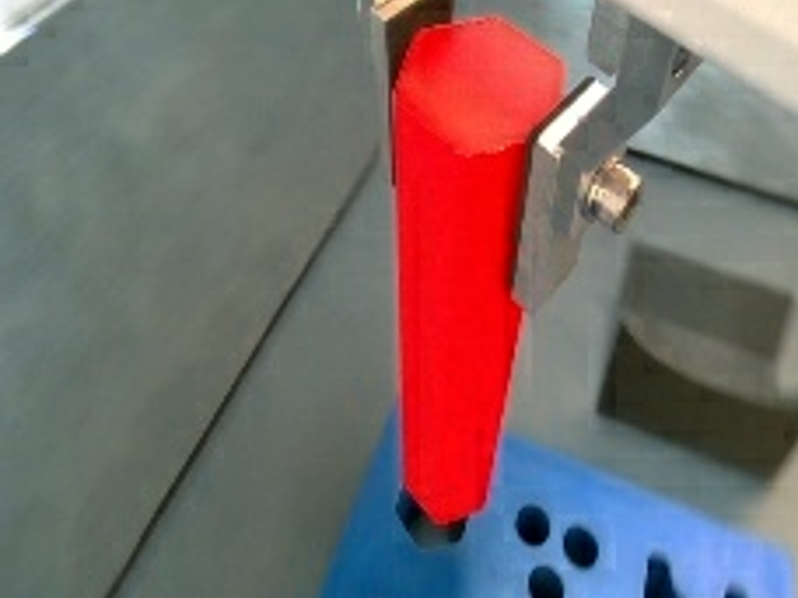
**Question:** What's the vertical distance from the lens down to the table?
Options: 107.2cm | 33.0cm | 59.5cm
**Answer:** 33.0cm

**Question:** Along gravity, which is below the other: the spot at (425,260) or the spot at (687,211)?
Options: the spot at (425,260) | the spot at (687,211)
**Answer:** the spot at (687,211)

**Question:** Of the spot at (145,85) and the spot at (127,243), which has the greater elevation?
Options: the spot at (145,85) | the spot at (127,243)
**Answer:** the spot at (145,85)

